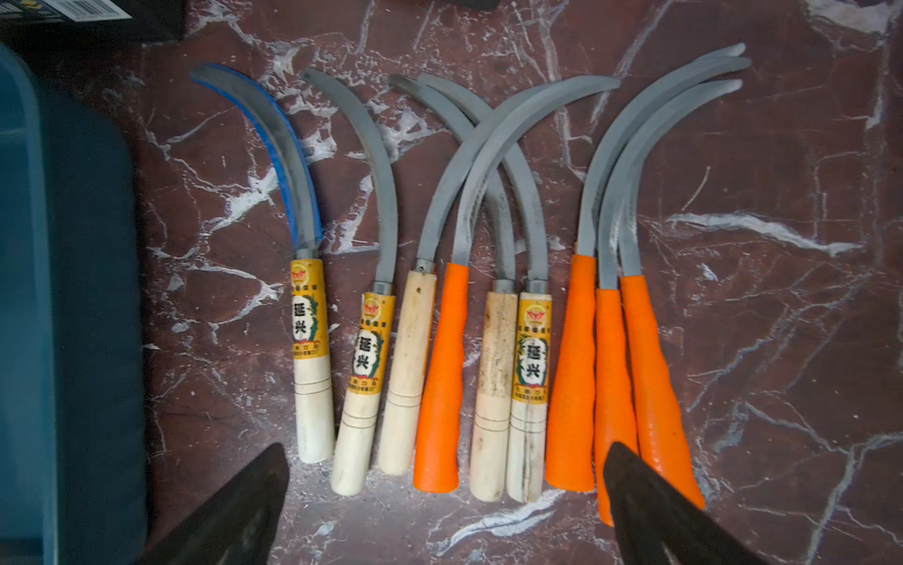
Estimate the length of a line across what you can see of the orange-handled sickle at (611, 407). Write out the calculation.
Real size ≈ 2.4 cm
Opposite edges: (595, 408), (633, 406)
Size in pixels = √((633 - 595)² + (408 - 406)²) = 38 px
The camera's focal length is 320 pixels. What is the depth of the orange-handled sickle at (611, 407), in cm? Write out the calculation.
Depth = focal length · real size / size in pixels = 320 · 2.4 / 38 = 20.2 cm
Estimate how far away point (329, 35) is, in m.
0.237
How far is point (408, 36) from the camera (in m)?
0.234
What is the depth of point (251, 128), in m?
0.238
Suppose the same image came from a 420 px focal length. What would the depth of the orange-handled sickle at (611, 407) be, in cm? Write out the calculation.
Depth = focal length · real size / size in pixels = 420 · 2.4 / 38 = 26.5 cm
